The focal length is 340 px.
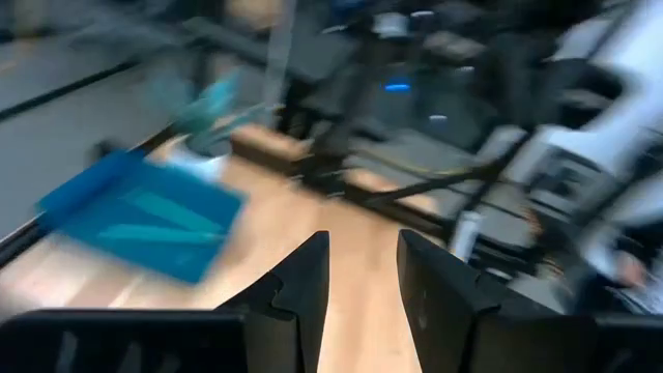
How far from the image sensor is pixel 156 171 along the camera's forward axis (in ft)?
2.086

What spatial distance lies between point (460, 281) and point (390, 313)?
0.601m

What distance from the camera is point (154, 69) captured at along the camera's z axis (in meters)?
2.749

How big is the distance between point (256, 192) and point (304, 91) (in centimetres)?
48.5

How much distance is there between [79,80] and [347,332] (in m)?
2.657

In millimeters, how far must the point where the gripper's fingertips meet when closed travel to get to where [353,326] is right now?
517

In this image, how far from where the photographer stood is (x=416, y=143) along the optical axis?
326.7 centimetres

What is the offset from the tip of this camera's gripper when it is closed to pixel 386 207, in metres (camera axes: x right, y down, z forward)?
(0.124, 0.026, 0.752)

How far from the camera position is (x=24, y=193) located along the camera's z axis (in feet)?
4.880

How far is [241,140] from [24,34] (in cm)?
279.3

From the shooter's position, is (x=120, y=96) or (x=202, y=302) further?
(x=120, y=96)

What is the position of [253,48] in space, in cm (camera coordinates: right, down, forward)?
(-25.9, -45.2, 106.3)

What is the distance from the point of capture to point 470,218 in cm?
80.1

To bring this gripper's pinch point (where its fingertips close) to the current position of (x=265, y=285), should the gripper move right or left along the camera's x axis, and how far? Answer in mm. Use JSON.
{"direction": "left", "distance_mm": 24}

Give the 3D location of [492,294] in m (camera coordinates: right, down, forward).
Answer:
(0.030, 0.020, 0.064)

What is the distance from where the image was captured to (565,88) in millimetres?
301

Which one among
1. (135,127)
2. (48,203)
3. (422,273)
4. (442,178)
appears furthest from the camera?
(135,127)

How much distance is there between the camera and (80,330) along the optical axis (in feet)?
0.118

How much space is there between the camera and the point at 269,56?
1.058 metres

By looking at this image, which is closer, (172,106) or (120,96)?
(172,106)

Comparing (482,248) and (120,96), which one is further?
(120,96)

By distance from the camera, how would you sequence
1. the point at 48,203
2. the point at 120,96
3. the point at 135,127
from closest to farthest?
the point at 48,203, the point at 135,127, the point at 120,96

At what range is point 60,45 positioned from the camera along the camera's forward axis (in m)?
2.541

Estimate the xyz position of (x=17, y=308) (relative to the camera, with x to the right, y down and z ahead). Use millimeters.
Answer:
(-406, 151, 425)

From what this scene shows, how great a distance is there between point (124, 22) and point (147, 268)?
3.120 m

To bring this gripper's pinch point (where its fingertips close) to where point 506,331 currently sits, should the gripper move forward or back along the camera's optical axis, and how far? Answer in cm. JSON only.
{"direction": "back", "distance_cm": 5.9}

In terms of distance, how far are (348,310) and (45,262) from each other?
0.472 metres
